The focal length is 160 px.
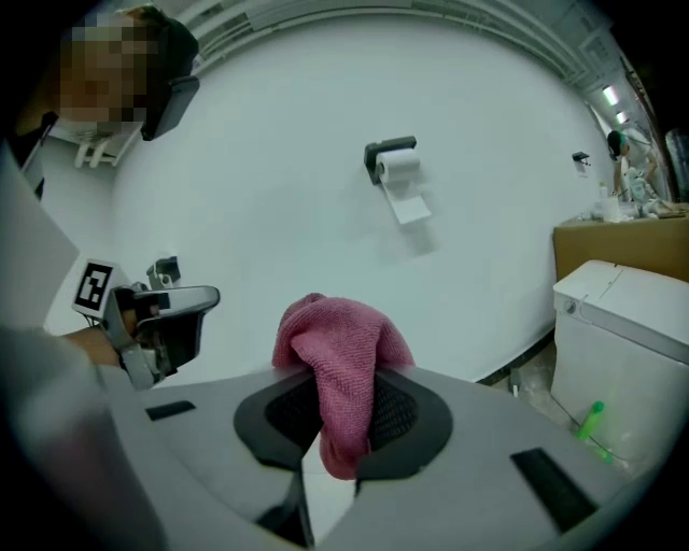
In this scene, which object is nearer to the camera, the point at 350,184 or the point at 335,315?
the point at 335,315

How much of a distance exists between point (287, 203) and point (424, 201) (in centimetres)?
48.5

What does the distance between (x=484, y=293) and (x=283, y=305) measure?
0.79 m

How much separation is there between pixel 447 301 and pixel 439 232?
25.3 cm

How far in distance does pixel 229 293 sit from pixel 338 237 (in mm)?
496

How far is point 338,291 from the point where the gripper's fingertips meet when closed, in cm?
45.0

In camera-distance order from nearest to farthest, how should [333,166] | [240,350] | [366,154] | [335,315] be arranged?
[335,315], [366,154], [333,166], [240,350]

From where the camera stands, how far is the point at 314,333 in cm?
9.5

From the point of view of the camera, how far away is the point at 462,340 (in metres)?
0.55

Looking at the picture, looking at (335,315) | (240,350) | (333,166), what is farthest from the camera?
(240,350)

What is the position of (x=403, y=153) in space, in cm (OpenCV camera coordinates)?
(16.0, -35.6, 38.8)

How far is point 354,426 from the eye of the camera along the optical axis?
2.88 inches

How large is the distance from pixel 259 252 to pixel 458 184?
31.08 inches

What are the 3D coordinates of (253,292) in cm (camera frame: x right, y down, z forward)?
(-36.2, 6.0, 57.2)

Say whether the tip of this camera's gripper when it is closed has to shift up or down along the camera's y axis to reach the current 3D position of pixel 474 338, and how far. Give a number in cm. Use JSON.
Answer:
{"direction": "down", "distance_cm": 20.3}

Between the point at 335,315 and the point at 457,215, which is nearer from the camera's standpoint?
the point at 335,315

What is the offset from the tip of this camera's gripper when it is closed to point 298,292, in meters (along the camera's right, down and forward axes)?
(-0.167, 0.002, 0.456)

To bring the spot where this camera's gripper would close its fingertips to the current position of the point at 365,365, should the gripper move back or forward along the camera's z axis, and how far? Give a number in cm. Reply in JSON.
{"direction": "back", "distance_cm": 2.4}

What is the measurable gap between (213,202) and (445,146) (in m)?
0.98

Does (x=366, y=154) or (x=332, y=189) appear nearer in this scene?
(x=366, y=154)

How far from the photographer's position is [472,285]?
532 mm

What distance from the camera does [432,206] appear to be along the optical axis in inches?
20.12

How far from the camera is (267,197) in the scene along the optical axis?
53.3 centimetres

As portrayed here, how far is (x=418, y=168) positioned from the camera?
1.325ft

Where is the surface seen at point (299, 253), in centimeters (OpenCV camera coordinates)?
(-16.6, -8.1, 54.9)

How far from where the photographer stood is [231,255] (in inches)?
22.13

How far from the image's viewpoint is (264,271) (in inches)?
22.13
